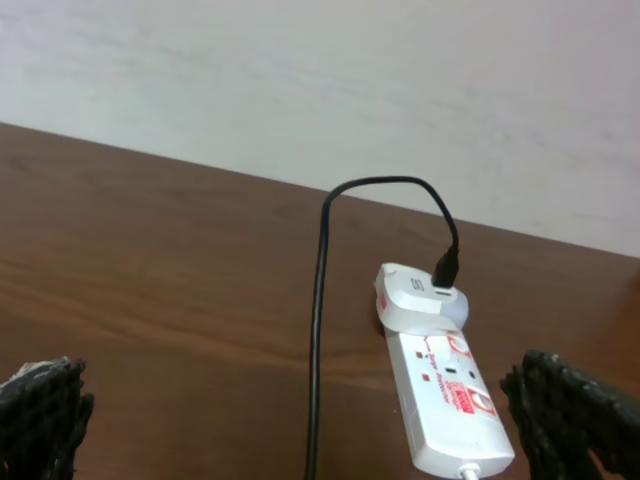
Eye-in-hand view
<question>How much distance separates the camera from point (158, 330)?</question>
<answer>Roughly 326 mm from the viewpoint.</answer>
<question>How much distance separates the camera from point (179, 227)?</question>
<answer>Roughly 456 mm from the viewpoint.</answer>
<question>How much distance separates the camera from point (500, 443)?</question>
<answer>Roughly 285 mm from the viewpoint.</answer>
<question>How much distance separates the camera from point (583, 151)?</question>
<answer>Roughly 620 mm from the viewpoint.</answer>
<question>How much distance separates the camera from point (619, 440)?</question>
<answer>Roughly 66 mm from the viewpoint.</answer>
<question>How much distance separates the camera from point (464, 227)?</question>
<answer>Roughly 630 mm from the viewpoint.</answer>
